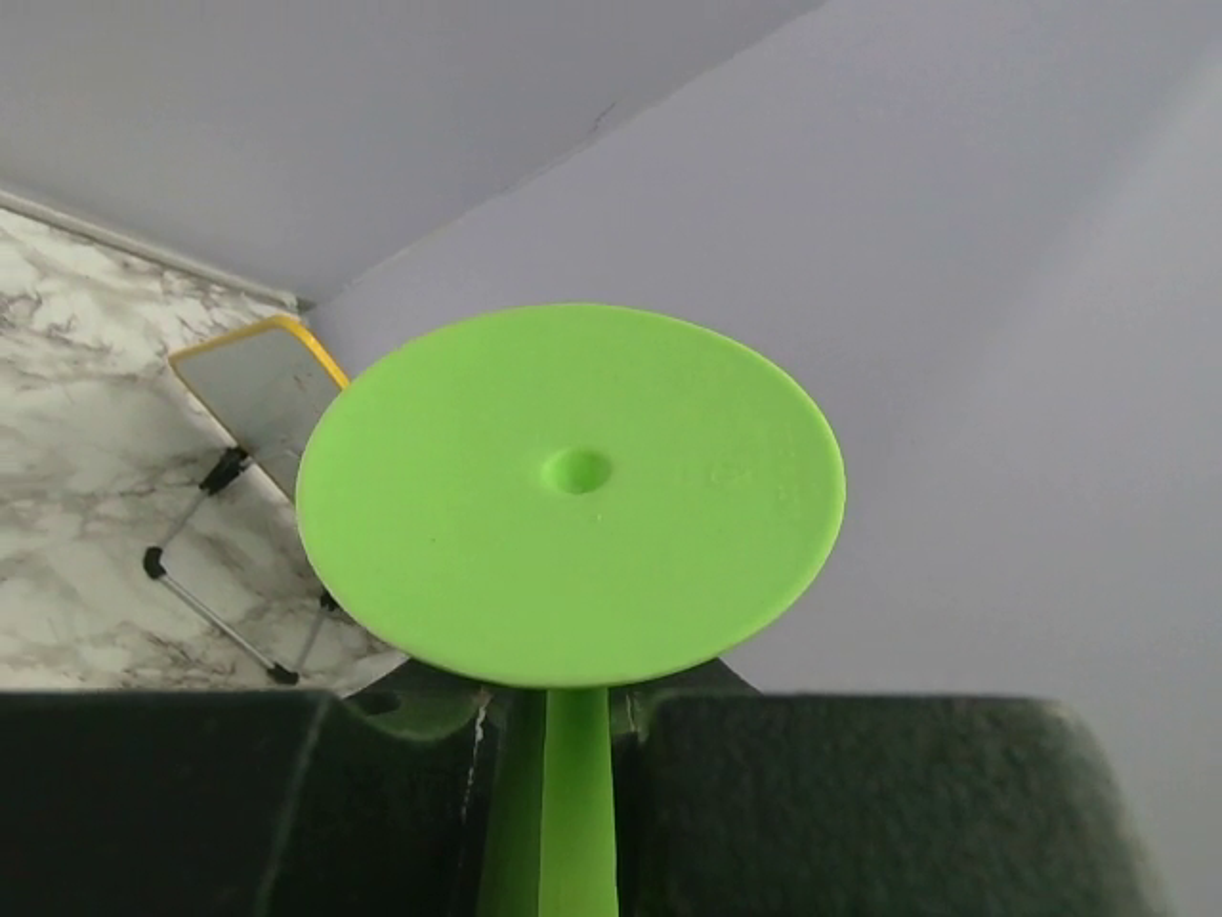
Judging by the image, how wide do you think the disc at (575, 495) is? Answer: The disc at (575, 495) measures 7.4 centimetres across.
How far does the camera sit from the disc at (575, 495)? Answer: From the lens, the disc at (575, 495) is about 10.3 centimetres away.
